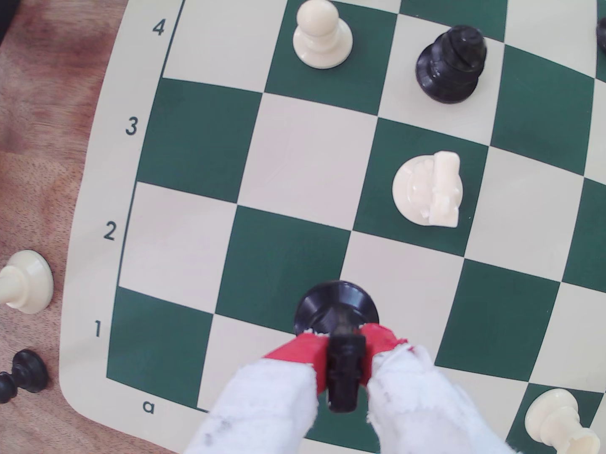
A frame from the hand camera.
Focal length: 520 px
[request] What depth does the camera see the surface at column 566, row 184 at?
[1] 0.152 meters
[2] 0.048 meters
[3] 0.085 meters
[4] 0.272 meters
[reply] [1] 0.152 meters
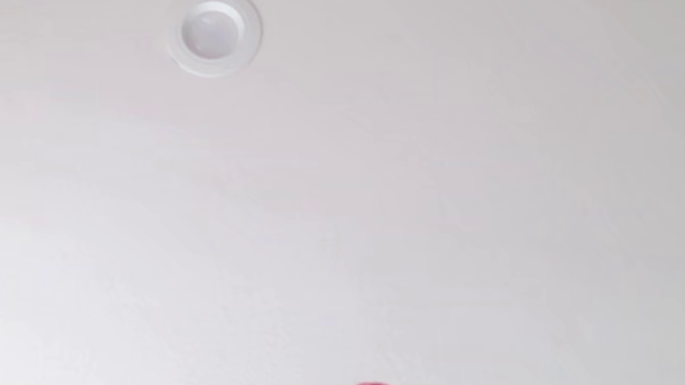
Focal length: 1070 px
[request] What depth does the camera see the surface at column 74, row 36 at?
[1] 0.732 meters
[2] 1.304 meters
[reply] [1] 0.732 meters
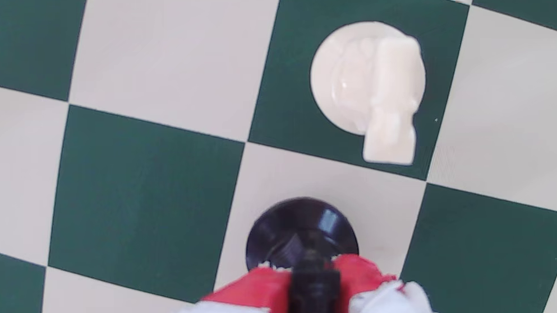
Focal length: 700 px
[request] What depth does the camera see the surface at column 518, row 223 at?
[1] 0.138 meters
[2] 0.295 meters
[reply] [1] 0.138 meters
